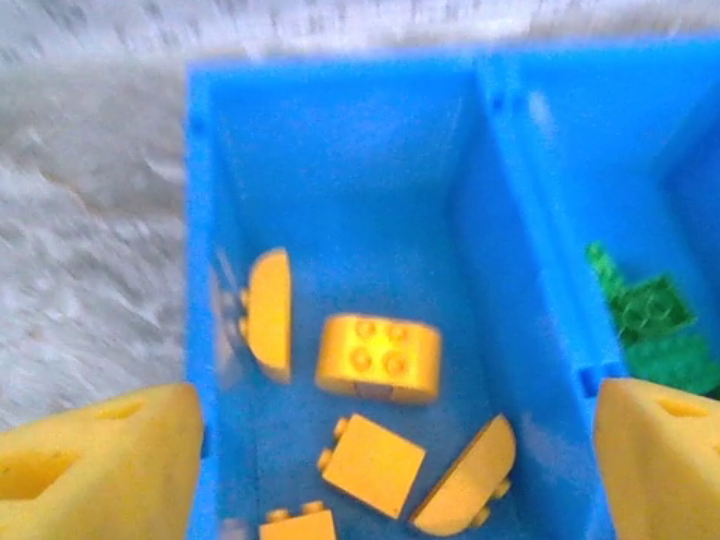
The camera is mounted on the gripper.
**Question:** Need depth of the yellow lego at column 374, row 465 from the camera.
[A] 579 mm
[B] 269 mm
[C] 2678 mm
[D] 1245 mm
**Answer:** [B] 269 mm

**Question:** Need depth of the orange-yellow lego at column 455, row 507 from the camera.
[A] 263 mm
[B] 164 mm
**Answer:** [A] 263 mm

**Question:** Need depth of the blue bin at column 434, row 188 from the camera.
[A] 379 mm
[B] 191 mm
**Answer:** [A] 379 mm

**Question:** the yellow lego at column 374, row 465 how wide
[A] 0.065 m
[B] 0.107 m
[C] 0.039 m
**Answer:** [C] 0.039 m

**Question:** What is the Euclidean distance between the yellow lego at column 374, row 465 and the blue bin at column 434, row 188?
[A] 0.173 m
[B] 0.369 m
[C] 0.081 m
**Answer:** [A] 0.173 m

